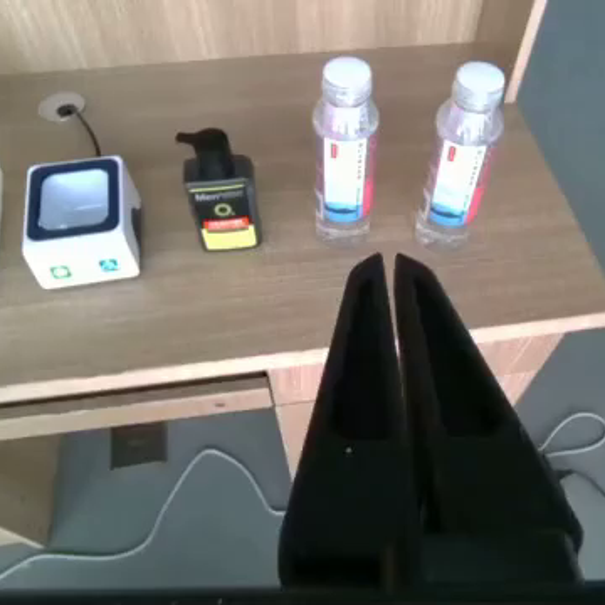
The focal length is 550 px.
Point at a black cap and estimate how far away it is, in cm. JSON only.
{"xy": [210, 142], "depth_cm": 47.7}
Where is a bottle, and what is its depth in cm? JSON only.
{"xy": [471, 115], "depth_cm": 44.9}
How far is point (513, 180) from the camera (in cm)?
65.3
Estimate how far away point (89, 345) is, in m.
0.520
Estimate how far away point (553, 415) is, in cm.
128.3
